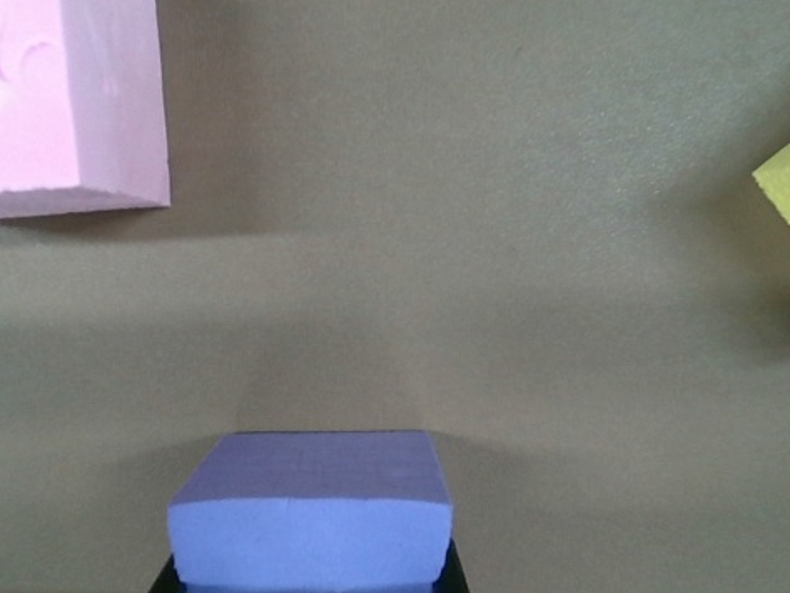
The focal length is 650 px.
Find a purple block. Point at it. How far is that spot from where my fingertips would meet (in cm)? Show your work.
Where the fingertips would meet: pixel (315, 569), depth ≈ 16.4 cm
Purple block: pixel (281, 510), depth ≈ 13.0 cm
Forward = object depth − fingertip depth = 13.0 − 16.4 = -3.4 cm
Right of the fingertips ≈ -0.5 cm
Down from the fingertips ≈ -2.4 cm
Total distance = √(forward² + right² + down²) = √((-3.4)² + (-0.5)² + (-2.4)²) = 4.2 cm
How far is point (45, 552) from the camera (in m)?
0.199
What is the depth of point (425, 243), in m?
0.185
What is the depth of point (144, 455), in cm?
19.5
